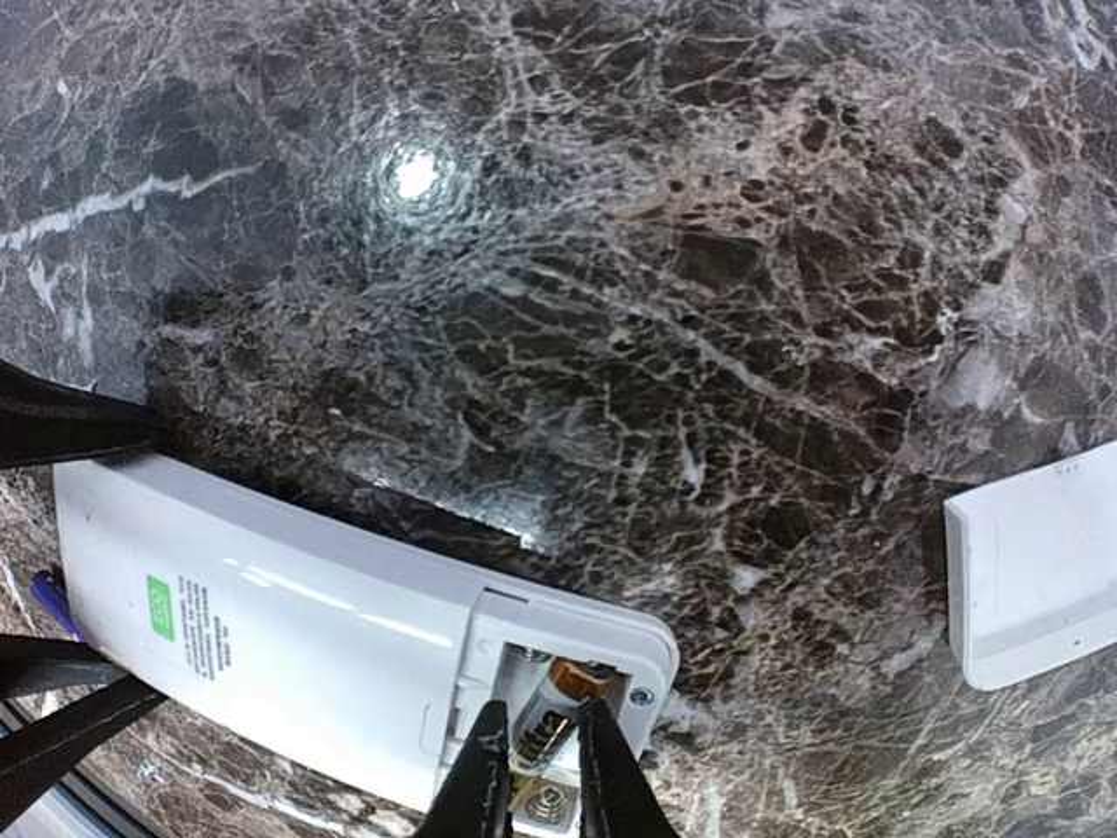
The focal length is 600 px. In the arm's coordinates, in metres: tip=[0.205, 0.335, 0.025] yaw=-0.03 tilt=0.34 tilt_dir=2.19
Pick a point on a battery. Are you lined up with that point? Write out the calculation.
Battery: at (545, 723)
Where the gripper would land: (560, 678)
Gap right in the image ≈ 0.003 m
Gap up in the image ≈ 0.008 m, after correcting for the viewing angle (in raw pixels, the point is below the landing spot)
Image right, in the arm's axes = (cos(yaw), sin(yaw)) = (cos(-0.03), sin(-0.03)) = (1.000, -0.030)
Image up, in the arm's axes = (-sin(yaw), cos(yaw)) = (0.030, 1.000)
Move = gap right × image right + gap up × image up = 0.003 × (1.000, -0.030) + 0.008 × (0.030, 1.000) = (0.003, 0.008) m
Goal = tip + move = (0.205, 0.335) + (0.003, 0.008) = (0.208, 0.343) m
Length of the move = √(0.003² + 0.008²) = 0.009 m
Lined up (within 0.02 m)? 0.009 < 0.02, so yes
